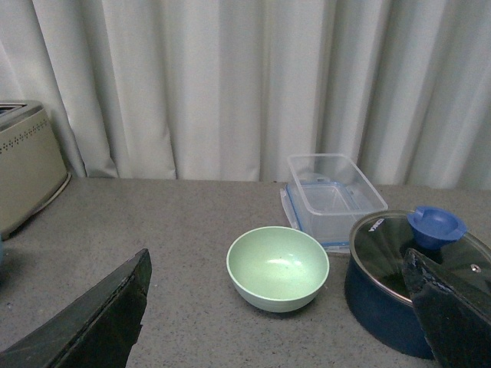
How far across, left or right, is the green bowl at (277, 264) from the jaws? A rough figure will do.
right by 38 mm
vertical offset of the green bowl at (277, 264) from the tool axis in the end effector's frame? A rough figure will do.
down by 257 mm
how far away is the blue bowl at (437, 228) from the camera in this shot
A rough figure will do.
337 mm
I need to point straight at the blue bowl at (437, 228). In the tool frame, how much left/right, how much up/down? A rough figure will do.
right by 204 mm, then down by 138 mm
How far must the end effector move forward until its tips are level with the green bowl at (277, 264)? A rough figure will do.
262 mm
